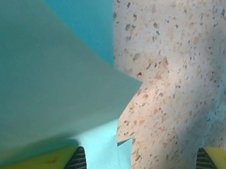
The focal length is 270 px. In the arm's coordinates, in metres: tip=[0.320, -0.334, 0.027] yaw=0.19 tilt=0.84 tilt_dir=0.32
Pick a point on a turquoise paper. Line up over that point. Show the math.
Turquoise paper: at (19, 33)
Going straight down, the gripper lands at: (106, 137)
Gap right in the picture: about -0.028 m
Gap up in the picture: about 0.047 m
Picture right, in the arm's axes = (cos(yaw), sin(yaw)) = (cos(0.19), sin(0.19)) = (0.982, 0.189)
Picture up, in the arm's axes = (-sin(yaw), cos(yaw)) = (-0.189, 0.982)
Move = gap right * picture right + gap up * picture up = -0.028 * (0.982, 0.189) + 0.047 * (-0.189, 0.982) = (-0.036, 0.041) m
Target = tip + move = (0.320, -0.334) + (-0.036, 0.041) = (0.284, -0.293) m
Length of the move = sqrt((-0.036)^2 + 0.041^2) = 0.055 m
Lined up before the move (within 0.02 m)? 0.055 >= 0.02, so no
